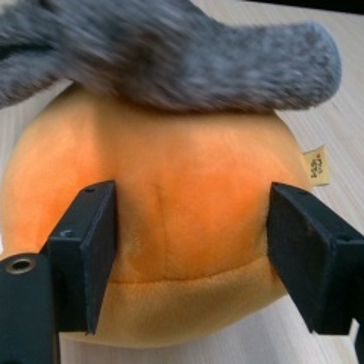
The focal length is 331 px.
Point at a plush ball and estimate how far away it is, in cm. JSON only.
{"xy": [172, 189], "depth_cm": 9.0}
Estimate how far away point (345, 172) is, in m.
0.26
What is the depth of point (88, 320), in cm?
6.8
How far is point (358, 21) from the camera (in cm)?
48.7
